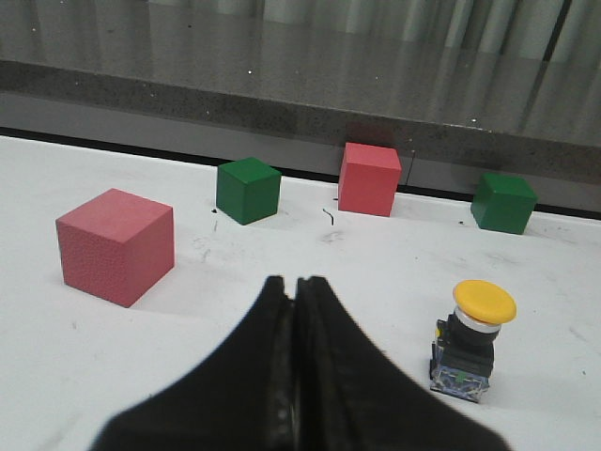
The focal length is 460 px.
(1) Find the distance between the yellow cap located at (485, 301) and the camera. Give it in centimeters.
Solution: 28.6 centimeters
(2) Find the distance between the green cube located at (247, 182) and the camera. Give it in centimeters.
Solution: 44.2 centimeters
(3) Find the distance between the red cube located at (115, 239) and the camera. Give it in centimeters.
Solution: 31.7 centimeters
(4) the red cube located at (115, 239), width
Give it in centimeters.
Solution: 9.1 centimeters
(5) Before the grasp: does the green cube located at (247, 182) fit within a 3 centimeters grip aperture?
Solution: no
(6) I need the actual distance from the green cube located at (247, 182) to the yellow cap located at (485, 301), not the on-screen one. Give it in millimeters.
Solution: 241 millimeters
